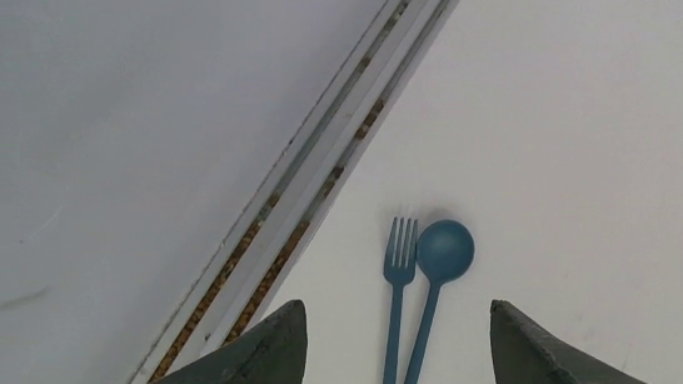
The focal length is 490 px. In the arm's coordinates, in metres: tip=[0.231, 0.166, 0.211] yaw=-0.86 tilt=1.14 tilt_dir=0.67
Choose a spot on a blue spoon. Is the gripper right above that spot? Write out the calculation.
Blue spoon: at (445, 245)
Going straight down, the gripper lands at: (376, 353)
Error right in the image: about 0.048 m
Error up in the image: about 0.075 m
Image right, in the arm's axes = (cos(yaw), sin(yaw)) = (cos(-0.86), sin(-0.86)) = (0.652, -0.758)
Image up, in the arm's axes = (-sin(yaw), cos(yaw)) = (0.758, 0.652)
Move = error right * image right + error up * image up = 0.048 * (0.652, -0.758) + 0.075 * (0.758, 0.652) = (0.088, 0.013) m
New position = tip + move = (0.231, 0.166) + (0.088, 0.013) = (0.319, 0.179) m
Distance to move = sqrt(0.088^2 + 0.013^2) = 0.089 m
Lined up (within 0.02 m)? 0.089 >= 0.02, so no
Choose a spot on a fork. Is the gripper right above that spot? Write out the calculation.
Fork: at (402, 245)
Going straight down, the gripper lands at: (376, 353)
Error right in the image: about 0.017 m
Error up in the image: about 0.076 m
Image right, in the arm's axes = (cos(yaw), sin(yaw)) = (cos(-0.86), sin(-0.86)) = (0.652, -0.758)
Image up, in the arm's axes = (-sin(yaw), cos(yaw)) = (0.758, 0.652)
Move = error right * image right + error up * image up = 0.017 * (0.652, -0.758) + 0.076 * (0.758, 0.652) = (0.069, 0.037) m
New position = tip + move = (0.231, 0.166) + (0.069, 0.037) = (0.300, 0.203) m
Distance to move = sqrt(0.069^2 + 0.037^2) = 0.078 m
Lined up (within 0.02 m)? 0.078 >= 0.02, so no
